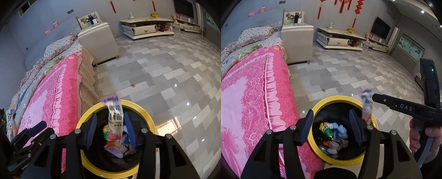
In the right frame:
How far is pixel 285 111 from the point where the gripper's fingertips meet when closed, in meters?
0.167

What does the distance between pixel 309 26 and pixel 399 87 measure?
2093mm

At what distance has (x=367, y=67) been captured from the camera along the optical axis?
164.0cm

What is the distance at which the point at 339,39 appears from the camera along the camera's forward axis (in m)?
1.745

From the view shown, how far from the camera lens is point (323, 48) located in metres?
1.857

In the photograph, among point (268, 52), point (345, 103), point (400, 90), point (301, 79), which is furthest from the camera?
point (400, 90)

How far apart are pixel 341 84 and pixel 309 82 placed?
0.417m

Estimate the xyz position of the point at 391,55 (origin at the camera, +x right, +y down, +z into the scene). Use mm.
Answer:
(3247, -1849, 3500)

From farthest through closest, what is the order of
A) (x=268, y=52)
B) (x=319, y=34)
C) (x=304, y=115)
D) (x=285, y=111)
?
(x=319, y=34), (x=304, y=115), (x=268, y=52), (x=285, y=111)

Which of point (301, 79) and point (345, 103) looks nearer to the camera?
point (345, 103)

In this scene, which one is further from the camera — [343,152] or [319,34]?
[319,34]

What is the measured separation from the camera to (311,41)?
3.455 ft

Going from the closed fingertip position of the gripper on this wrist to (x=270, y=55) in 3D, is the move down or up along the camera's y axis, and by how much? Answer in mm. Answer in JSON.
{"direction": "up", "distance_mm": 247}

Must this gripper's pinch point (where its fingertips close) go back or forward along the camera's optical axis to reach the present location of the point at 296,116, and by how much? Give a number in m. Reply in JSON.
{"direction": "forward", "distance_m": 0.109}

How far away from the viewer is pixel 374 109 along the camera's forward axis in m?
0.935

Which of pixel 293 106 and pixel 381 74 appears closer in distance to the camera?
pixel 293 106

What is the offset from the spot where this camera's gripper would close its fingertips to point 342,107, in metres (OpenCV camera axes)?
(0.049, 0.044, 0.241)

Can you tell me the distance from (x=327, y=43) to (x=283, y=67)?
1.639 metres

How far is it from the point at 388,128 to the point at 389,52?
4537mm

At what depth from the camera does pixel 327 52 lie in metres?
1.743

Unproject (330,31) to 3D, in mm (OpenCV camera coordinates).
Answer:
(-36, -1327, 1600)

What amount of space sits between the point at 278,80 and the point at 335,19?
2.550 m

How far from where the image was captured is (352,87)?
1122mm

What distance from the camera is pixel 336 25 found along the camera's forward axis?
1.997 meters

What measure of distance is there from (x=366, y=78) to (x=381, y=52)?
3.200 meters

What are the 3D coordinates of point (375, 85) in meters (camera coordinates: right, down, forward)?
(0.722, -0.074, 1.282)

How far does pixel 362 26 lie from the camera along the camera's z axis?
92.72 inches
